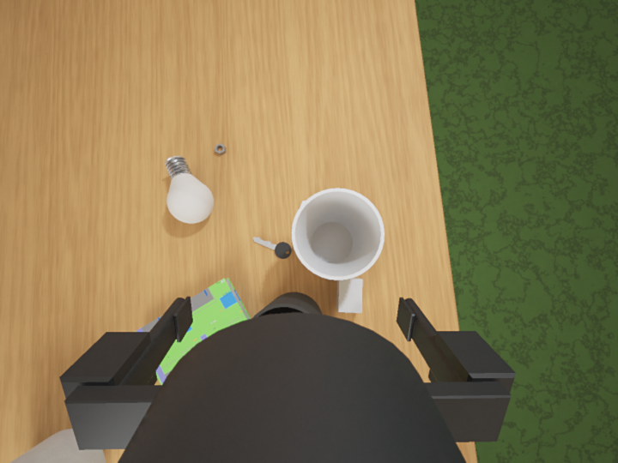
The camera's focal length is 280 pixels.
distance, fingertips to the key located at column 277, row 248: 0.217m
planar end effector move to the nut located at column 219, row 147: 0.106m to the left, then 0.079m up
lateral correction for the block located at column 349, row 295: right
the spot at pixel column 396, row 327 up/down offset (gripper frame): 0.134m down
